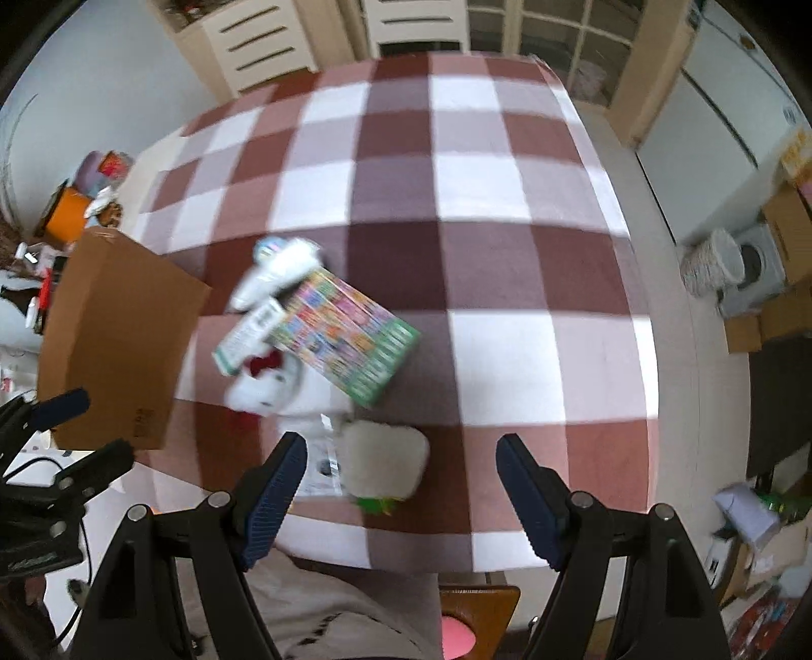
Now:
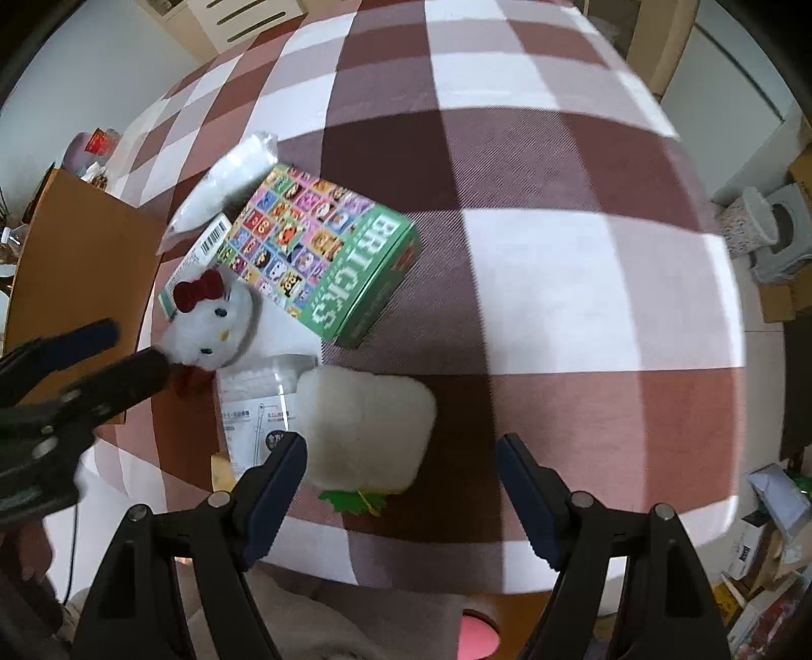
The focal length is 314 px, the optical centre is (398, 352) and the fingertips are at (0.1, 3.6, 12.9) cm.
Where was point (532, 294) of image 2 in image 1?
[493, 372]
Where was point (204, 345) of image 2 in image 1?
[264, 400]
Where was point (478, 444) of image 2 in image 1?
[455, 470]
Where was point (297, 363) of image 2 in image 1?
[339, 417]
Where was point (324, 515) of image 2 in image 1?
[350, 516]
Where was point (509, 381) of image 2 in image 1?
[475, 430]
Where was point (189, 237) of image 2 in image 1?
[242, 311]
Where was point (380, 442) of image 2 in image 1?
[396, 469]
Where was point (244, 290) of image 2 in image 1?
[294, 360]
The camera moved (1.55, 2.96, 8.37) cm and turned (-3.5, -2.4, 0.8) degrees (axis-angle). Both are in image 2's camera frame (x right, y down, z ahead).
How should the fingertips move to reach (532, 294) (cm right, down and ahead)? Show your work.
In image 1: (493, 372)
Lens distortion: too large to triangulate
Estimated depth ≈ 14.4 cm
Right of the camera ≈ 6.7 cm
Down from the camera ≈ -2.9 cm
Offset = (right, down, depth) - fingertips = (6.7, -2.9, 14.4) - (0.1, 3.6, 12.9) = (6.6, -6.5, 1.5) cm
Is that point where the fingertips would close? no
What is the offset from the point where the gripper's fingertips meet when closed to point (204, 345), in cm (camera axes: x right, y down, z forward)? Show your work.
In image 1: (264, 400)
Lens distortion: too large to triangulate
Estimated depth ≈ 17.2 cm
Right of the camera ≈ -12.4 cm
Down from the camera ≈ -0.4 cm
Offset = (right, down, depth) - fingertips = (-12.4, -0.4, 17.2) - (0.1, 3.6, 12.9) = (-12.5, -4.0, 4.3) cm
Is that point where the fingertips would close? no
